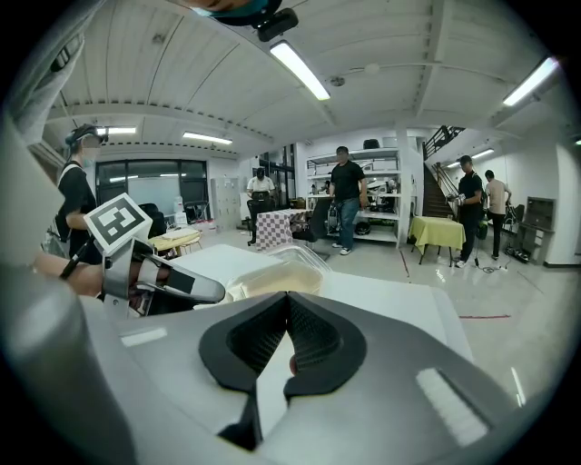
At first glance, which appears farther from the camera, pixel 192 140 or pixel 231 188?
pixel 231 188

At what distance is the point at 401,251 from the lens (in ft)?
7.203

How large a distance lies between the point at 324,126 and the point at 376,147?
1637 millimetres

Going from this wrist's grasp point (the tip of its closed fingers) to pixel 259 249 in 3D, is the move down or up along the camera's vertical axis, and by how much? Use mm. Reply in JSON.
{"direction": "down", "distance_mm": 343}

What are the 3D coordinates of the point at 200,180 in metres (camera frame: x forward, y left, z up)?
(4.235, 3.156, 1.657)

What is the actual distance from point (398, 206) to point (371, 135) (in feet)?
17.652

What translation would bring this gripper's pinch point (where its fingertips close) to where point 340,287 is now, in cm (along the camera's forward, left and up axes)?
(18.5, -12.7, -8.7)

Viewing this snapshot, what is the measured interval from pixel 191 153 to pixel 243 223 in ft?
10.451

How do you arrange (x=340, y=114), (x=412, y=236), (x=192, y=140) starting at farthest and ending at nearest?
(x=192, y=140) → (x=340, y=114) → (x=412, y=236)

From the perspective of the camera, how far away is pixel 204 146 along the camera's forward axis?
3.757m

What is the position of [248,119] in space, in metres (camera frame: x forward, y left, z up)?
(2.716, 0.977, 2.573)

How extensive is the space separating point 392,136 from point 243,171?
7.411m

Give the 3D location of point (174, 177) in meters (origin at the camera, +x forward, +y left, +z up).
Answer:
(3.564, 3.730, 1.612)

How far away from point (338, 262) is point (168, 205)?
5.062 meters

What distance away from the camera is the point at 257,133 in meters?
3.473

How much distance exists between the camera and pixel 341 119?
2.829 metres

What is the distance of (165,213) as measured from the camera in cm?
352.7

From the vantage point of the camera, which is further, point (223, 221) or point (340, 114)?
point (223, 221)

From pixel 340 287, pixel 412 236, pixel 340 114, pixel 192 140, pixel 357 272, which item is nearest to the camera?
pixel 340 287

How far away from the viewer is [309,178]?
304.3 centimetres

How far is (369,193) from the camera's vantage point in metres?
2.408

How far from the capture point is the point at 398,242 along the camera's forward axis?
2.323 metres

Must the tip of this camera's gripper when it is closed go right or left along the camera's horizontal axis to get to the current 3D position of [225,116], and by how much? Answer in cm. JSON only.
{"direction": "left", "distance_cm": 142.1}

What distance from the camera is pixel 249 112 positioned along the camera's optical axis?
2.428 meters

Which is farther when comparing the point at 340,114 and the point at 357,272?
the point at 340,114

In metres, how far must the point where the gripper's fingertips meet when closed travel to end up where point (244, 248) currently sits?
3.047

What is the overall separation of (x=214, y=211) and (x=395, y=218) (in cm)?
525.3
